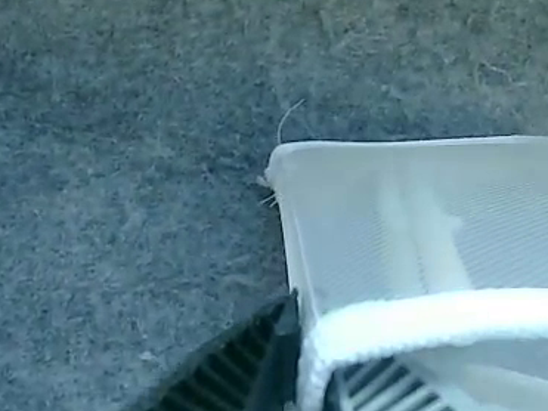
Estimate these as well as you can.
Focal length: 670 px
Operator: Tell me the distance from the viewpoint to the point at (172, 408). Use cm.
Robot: The point at (172, 408) sits about 9.9 cm away.
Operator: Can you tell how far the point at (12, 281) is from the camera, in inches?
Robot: It's about 11.3 in away.
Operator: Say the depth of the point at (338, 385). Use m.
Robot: The depth is 0.105 m.
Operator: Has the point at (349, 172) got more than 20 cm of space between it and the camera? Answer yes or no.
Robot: yes
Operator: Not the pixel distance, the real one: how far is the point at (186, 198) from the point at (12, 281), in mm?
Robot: My estimate is 79 mm.
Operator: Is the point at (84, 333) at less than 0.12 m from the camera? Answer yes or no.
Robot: no
